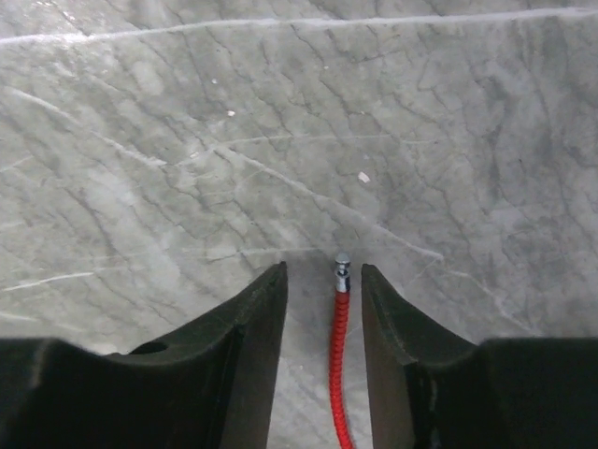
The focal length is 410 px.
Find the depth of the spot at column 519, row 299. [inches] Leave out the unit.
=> 6.5
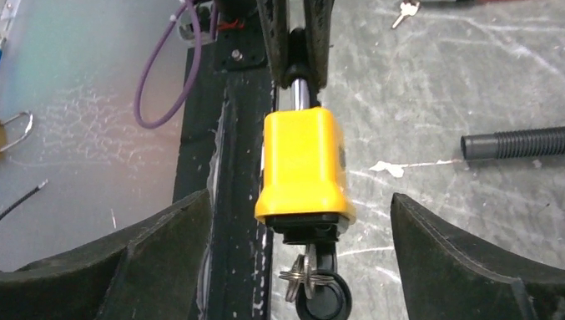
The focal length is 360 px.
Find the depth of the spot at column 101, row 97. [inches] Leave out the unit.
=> 20.9
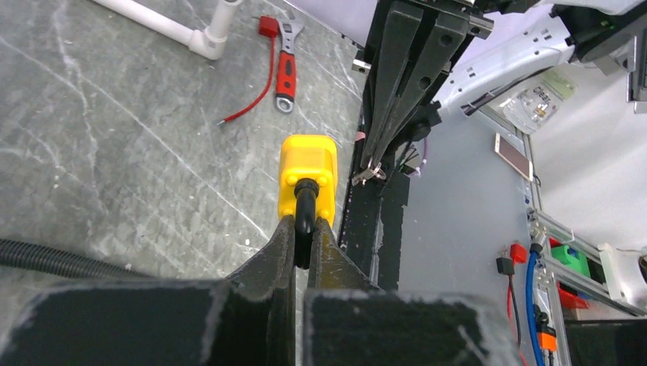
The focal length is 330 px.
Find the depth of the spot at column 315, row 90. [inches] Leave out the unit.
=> 24.6
